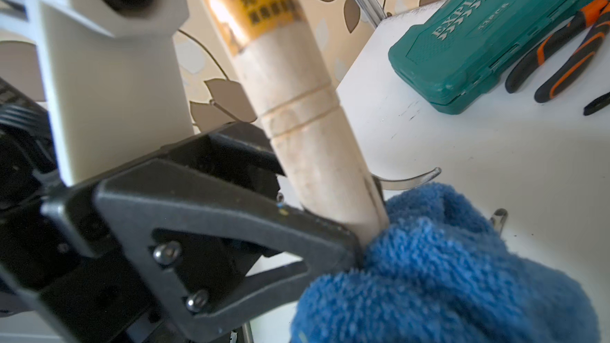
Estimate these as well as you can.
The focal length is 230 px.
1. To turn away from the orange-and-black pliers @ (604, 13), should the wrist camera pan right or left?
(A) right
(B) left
(B) left
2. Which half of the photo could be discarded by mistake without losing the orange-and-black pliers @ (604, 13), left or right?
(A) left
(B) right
(A) left
